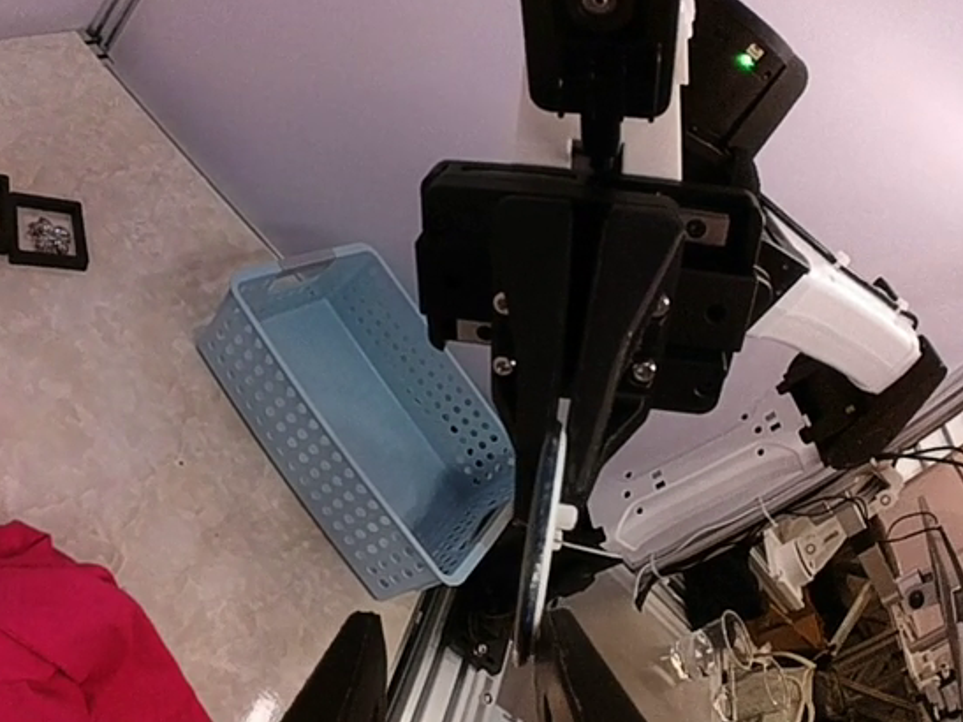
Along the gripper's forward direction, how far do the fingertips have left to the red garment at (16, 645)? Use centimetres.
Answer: roughly 6.1 centimetres
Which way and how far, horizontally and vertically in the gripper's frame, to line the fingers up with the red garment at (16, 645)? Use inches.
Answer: left: 7.7 inches and down: 5.2 inches
